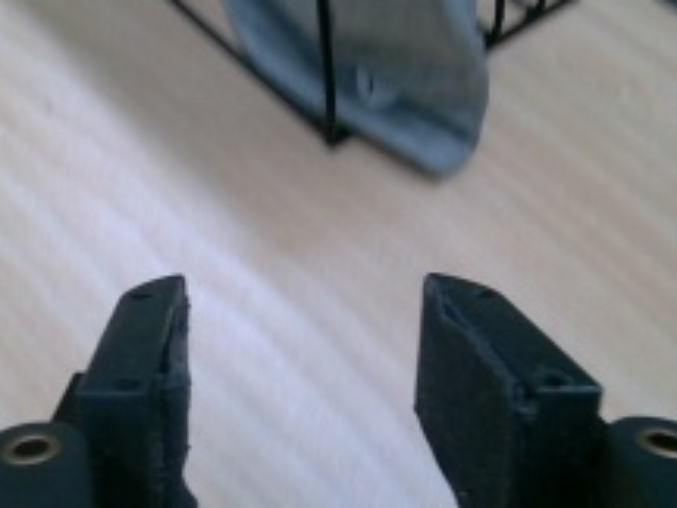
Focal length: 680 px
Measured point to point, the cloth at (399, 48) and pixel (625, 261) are 10 cm apart.
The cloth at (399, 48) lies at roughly 22 cm from the camera.
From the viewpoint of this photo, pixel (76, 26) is 24 cm away.
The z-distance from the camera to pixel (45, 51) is 23 cm.
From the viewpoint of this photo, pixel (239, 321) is 19 cm away.
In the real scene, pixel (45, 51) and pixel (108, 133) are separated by 4 cm, point to point.
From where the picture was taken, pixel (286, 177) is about 22 cm away.
